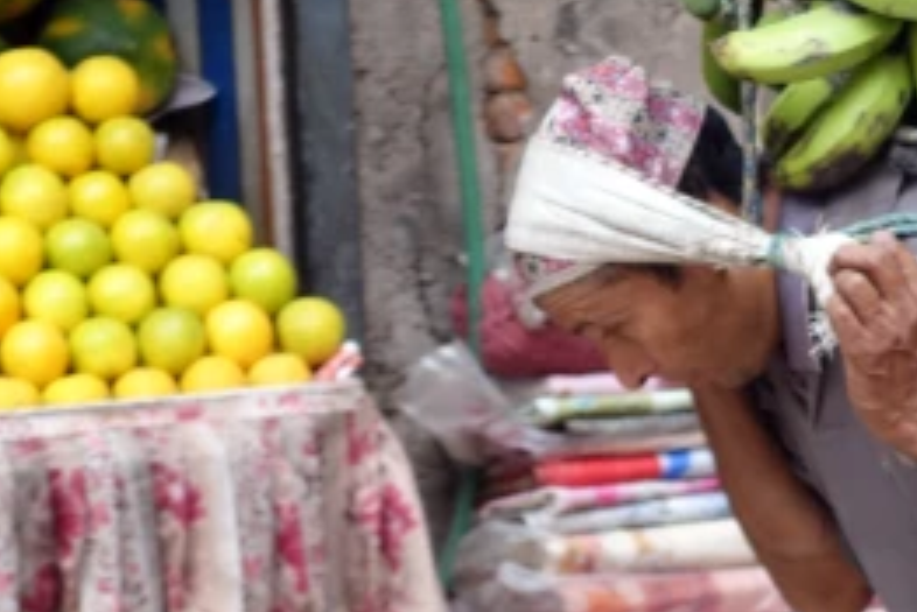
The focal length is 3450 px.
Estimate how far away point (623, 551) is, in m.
4.758
